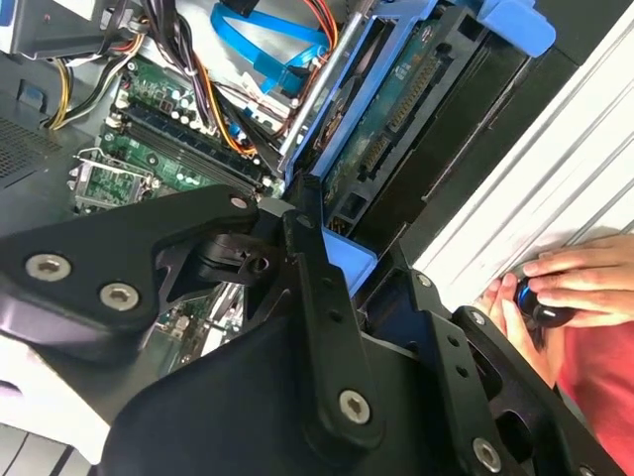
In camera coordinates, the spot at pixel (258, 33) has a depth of 34.0 centimetres.
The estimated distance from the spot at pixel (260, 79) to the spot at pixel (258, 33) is 3.9 centimetres.
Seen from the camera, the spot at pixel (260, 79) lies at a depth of 36.0 centimetres.
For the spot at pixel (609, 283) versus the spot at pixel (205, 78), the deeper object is the spot at pixel (609, 283).
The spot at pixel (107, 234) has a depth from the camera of 7.6 centimetres.
